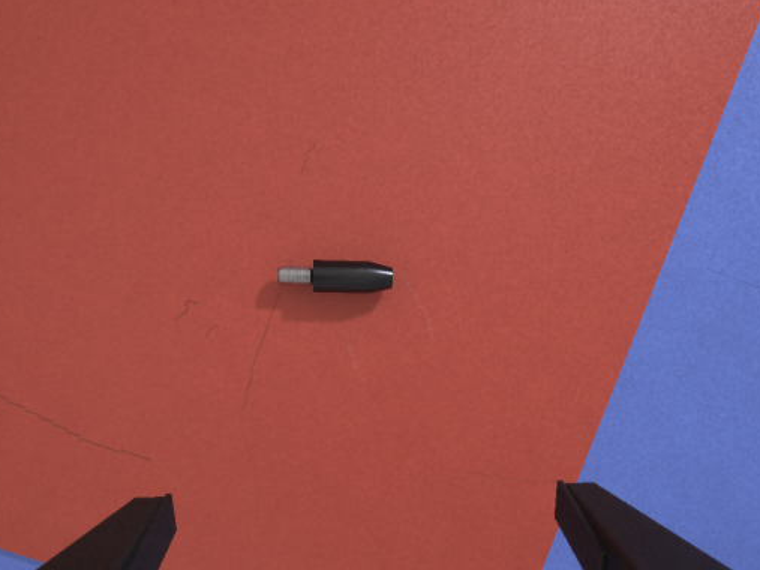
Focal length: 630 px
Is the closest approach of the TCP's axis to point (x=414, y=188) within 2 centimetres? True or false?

false

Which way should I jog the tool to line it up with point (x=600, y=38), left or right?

right

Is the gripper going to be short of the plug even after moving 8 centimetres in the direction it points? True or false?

true

